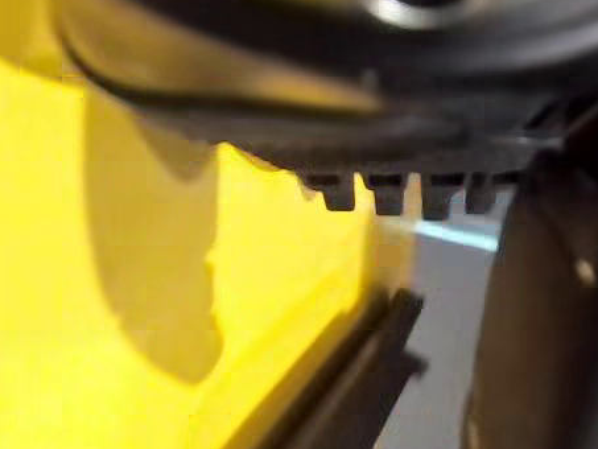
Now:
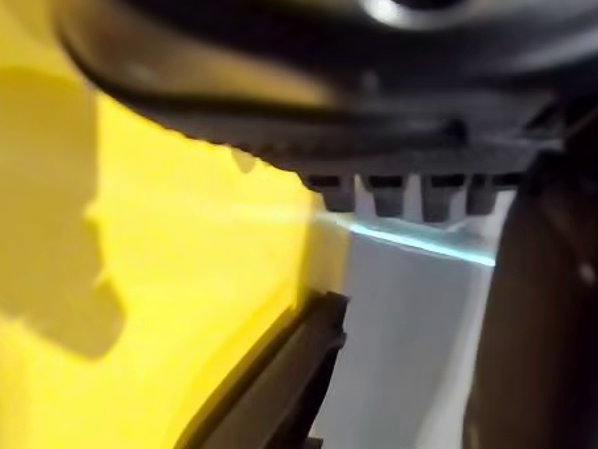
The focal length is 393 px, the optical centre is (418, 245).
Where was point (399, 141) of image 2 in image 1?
on the gripper
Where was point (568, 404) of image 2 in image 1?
on the gripper
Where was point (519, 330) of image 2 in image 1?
on the gripper
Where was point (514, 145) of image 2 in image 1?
on the gripper
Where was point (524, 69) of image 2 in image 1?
on the gripper
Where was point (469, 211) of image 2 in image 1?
on the gripper
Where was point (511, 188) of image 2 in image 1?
on the gripper
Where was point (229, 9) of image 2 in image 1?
on the gripper
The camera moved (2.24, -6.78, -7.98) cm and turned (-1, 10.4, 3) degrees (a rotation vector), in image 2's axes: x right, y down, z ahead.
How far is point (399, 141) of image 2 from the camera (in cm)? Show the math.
Match in image 1: it moves with the camera, so can't triangulate
Depth ≈ 6.6 cm
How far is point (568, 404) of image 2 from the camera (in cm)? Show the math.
Match in image 1: it moves with the camera, so can't triangulate
Depth ≈ 5.2 cm
